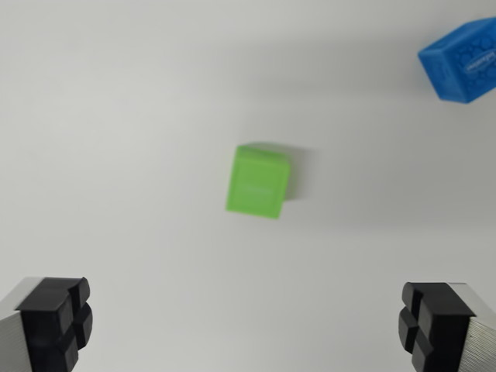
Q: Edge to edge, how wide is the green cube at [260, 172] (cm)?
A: 5.2 cm.
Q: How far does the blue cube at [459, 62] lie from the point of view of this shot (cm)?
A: 33.8 cm.
